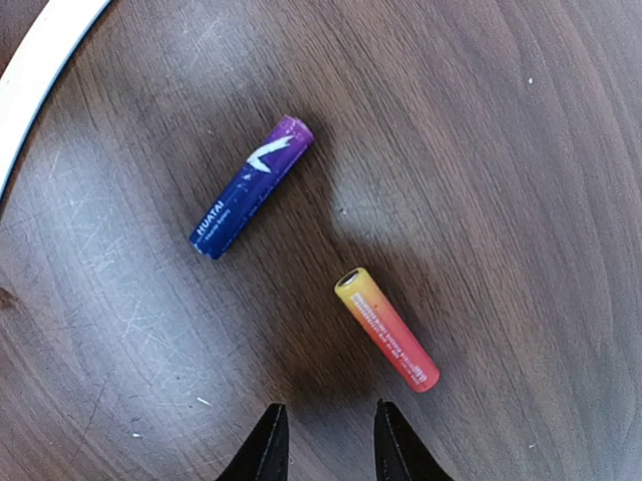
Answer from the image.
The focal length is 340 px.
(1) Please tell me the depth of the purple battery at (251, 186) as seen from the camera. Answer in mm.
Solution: ~84 mm
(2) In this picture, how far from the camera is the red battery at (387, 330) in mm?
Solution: ~93 mm
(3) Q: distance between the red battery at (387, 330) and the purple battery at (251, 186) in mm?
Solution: ~54 mm
